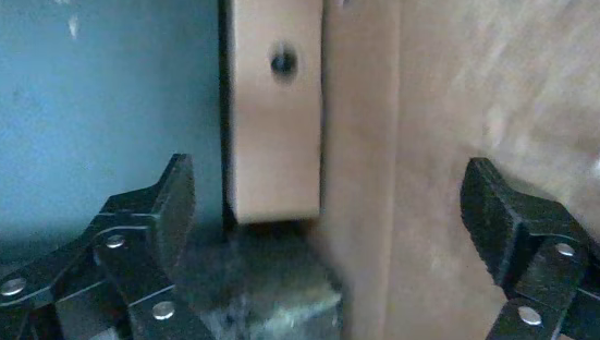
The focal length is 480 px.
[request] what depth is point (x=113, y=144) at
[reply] Estimated at 278 mm.
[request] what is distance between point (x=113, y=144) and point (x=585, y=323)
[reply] The distance is about 250 mm.
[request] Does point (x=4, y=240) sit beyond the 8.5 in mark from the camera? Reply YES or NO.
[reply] YES
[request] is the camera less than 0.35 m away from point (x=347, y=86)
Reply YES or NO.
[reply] YES
